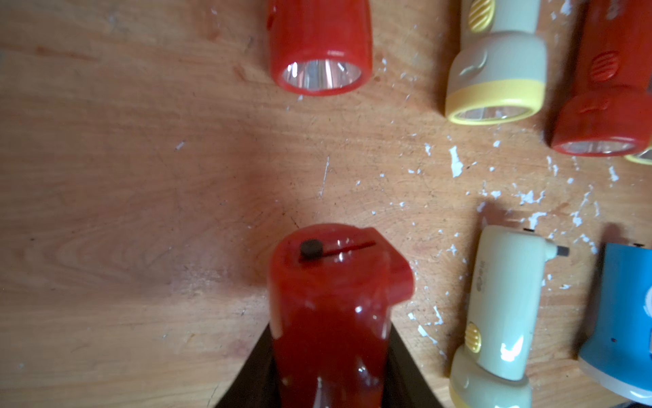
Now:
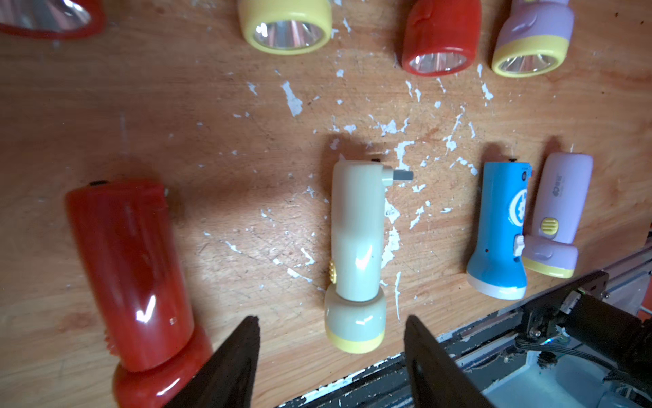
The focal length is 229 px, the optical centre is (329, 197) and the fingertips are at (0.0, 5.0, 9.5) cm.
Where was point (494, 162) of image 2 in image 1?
[618, 244]
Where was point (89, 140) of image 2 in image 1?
[299, 179]
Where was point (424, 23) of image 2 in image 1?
[595, 113]
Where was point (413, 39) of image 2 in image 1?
[577, 124]
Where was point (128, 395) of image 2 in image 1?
out of view
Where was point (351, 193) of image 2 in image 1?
[513, 263]
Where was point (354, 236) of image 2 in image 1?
[513, 308]
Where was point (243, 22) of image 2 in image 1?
[463, 101]
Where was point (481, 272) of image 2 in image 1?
[605, 363]
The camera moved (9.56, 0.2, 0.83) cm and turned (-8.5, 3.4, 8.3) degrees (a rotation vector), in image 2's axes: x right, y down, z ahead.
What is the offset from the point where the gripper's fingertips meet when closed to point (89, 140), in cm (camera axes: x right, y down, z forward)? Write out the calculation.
Same point in image 1: (299, 179)
Lens distortion: small
Corrected for the turn = (299, 179) rotated by (8.5, -3.4, -8.3) degrees = (279, 150)
Disparity in x = 279 − 89 = 190 px
Pixels from centre = 279 − 329 = -50 px
Depth = (focal length × move right − pixels from centre × move ahead) ÷ disparity = (229 × 9.56 − (-50) × 0.83) ÷ 190 = (2189.24 − (-41.5)) ÷ 190 = 2230.74 ÷ 190 = 11.7 cm
Right of the camera ≈ -12.4 cm
Down from the camera ≈ -2.7 cm
From the fingertips = (right, down, depth) − fingertips = (-12.4, -2.7, 11.7) − (0.0, 5.0, 9.5) = (-12.4, -7.7, 2.2) cm
Would the fingertips close on that exact spot? no
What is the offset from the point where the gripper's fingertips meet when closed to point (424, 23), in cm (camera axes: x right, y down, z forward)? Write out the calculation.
Same point in image 1: (595, 113)
Lens distortion: small
Corrected for the turn = (595, 113) rotated by (8.5, -3.4, -8.3) degrees = (567, 41)
Disparity in x = 567 − 424 = 143 px
Pixels from centre = 567 − 329 = 238 px
Depth = (focal length × move right − pixels from centre × move ahead) ÷ disparity = (229 × 9.56 − 238 × 0.83) ÷ 143 = (2189.24 − 197.54) ÷ 143 = 1991.7 ÷ 143 = 13.9 cm
Right of the camera ≈ 5.7 cm
Down from the camera ≈ -9.9 cm
From the fingertips = (right, down, depth) − fingertips = (5.7, -9.9, 13.9) − (0.0, 5.0, 9.5) = (5.7, -14.9, 4.4) cm
Would the fingertips close on that exact spot? no
